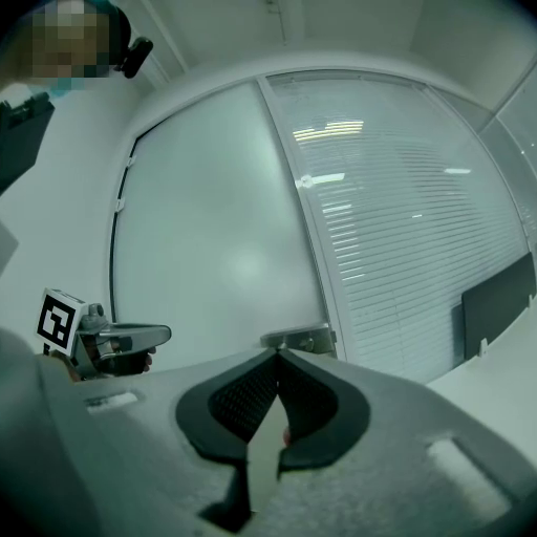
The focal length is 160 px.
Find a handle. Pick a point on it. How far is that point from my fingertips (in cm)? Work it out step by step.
Where the fingertips would meet: pixel (272, 342), depth ≈ 10.7 cm
Handle: pixel (299, 338), depth ≈ 34.2 cm
Ahead = object depth − fingertip depth = 34.2 − 10.7 = 23.5 cm
Right of the fingertips ≈ 4.7 cm
Down from the fingertips ≈ 10.7 cm
Straight-line distance = √(ahead² + right² + down²) = √(23.5² + 4.7² + 10.7²) = 26.2 cm
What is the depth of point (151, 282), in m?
0.487
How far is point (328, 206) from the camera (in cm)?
43.8
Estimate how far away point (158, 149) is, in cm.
59.1
